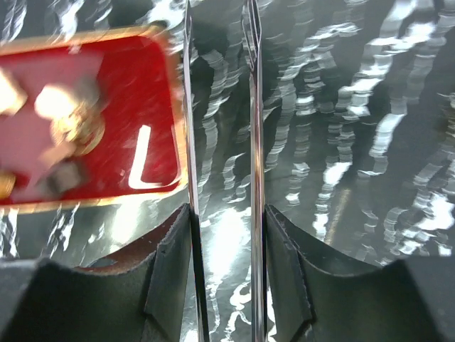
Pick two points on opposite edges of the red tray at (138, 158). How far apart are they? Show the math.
True size ~ 17.7 cm
Opposite edges: (81, 34), (95, 204)
Size in pixels = sqrt((95 - 81)**2 + (204 - 34)**2) = 171 px
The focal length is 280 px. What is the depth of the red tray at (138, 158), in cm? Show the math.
Distance = focal length * true size / size in pixels = 280 * 17.7 / 171 = 29.0 cm
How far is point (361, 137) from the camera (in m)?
0.297
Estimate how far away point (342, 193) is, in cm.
30.7
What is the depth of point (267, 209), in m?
0.135
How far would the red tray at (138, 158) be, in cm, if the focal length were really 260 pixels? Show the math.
Distance = focal length * true size / size in pixels = 260 * 17.7 / 171 = 26.9 cm
